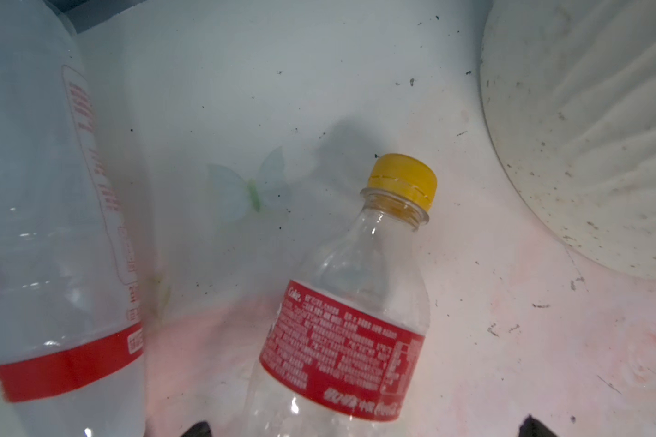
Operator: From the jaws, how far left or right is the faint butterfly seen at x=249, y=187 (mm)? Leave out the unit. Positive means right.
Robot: -62
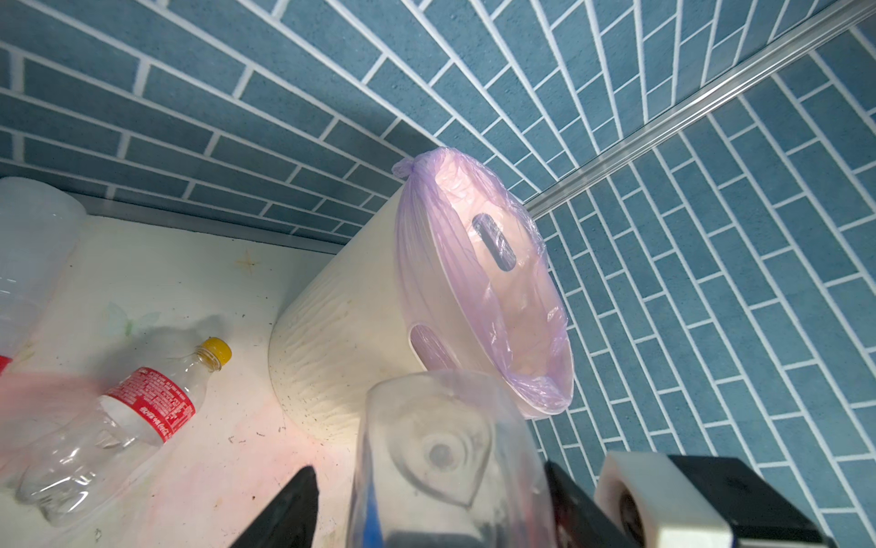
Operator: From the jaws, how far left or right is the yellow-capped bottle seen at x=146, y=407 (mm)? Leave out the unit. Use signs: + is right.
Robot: -231
